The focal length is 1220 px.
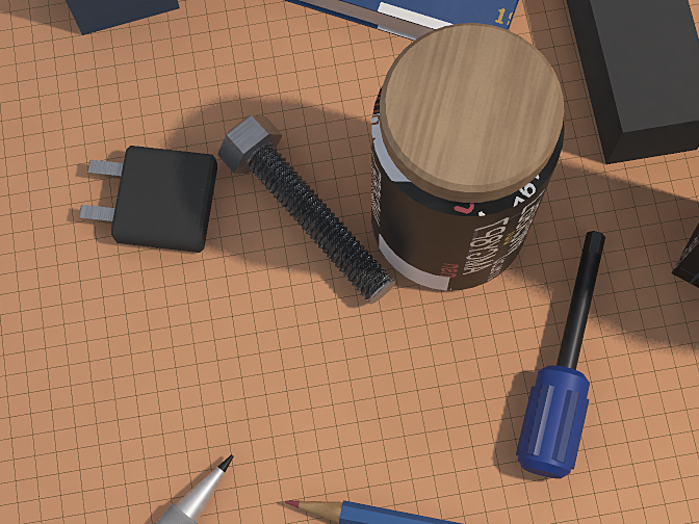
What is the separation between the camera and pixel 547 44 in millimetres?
584

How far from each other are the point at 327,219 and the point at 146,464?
0.133 metres

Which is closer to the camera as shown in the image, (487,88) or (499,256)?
(487,88)

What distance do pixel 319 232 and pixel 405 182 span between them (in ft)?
0.335

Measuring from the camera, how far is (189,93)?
580 mm

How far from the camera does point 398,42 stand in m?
0.586

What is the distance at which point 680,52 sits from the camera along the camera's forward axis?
54.0cm

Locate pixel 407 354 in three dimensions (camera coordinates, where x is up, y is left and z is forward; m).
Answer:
(-0.041, -0.026, 0.543)

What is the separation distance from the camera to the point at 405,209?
0.464 metres

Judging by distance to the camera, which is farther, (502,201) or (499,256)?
(499,256)

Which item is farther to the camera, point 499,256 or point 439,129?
point 499,256

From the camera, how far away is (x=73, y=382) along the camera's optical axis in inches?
21.34

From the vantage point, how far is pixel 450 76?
43.8 cm

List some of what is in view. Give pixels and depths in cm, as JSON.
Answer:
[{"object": "jar", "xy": [462, 153], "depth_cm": 43.0}, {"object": "bolt", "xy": [302, 203], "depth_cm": 54.4}, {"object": "screwdriver", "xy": [562, 384], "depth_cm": 51.5}, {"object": "plug", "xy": [158, 198], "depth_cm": 54.9}]

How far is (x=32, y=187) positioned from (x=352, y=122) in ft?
0.500

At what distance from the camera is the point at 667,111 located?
20.94 inches

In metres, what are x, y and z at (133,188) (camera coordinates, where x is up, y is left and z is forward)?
(0.033, 0.098, 0.551)
